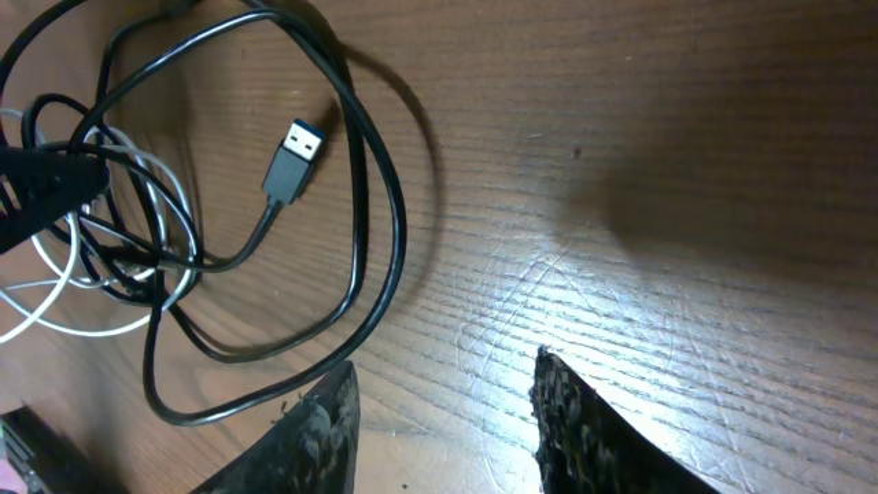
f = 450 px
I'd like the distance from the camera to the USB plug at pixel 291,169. 0.174 m.
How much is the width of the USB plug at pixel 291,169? 0.016 m.
